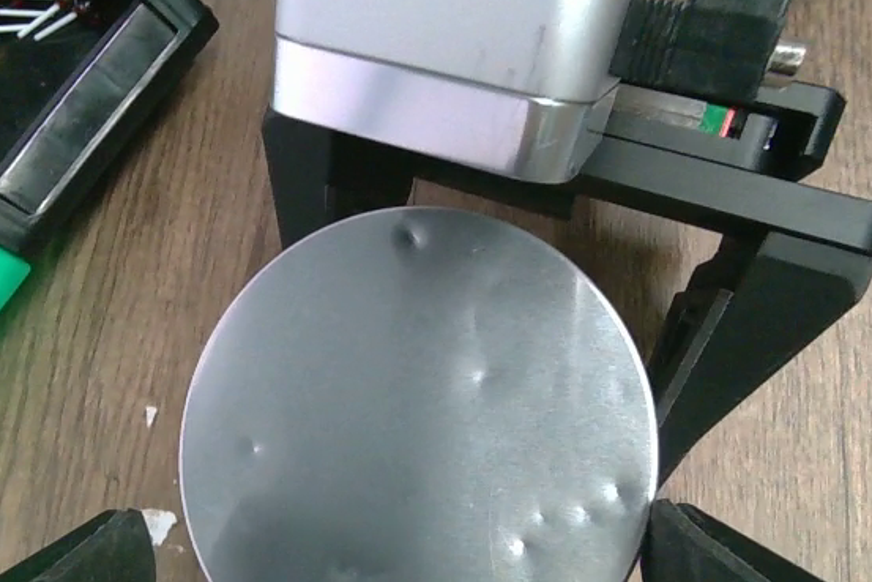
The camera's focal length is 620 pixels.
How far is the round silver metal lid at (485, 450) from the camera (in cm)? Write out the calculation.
True size ≈ 8.2 cm
Endpoints: (182, 450), (655, 450)
Apparent size = 655 − 182 = 473 px
Distance = focal length × true size / apparent size = 620 × 8.2 / 473 = 10.7 cm
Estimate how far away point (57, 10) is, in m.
0.29
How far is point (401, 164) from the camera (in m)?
0.17
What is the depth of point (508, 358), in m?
0.10
